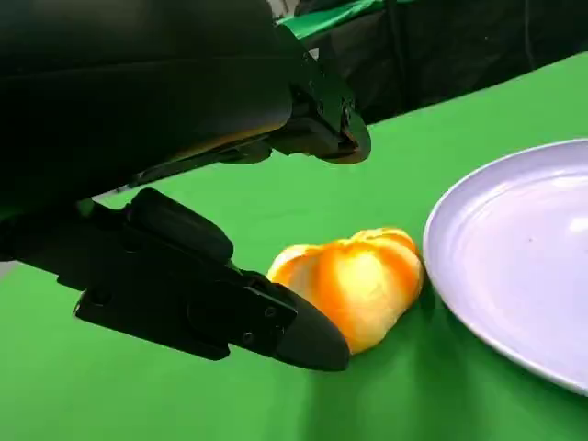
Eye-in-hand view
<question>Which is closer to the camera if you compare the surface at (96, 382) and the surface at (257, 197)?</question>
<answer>The surface at (96, 382).</answer>
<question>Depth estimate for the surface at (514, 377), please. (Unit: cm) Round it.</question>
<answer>17 cm.</answer>
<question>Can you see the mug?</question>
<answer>No.</answer>
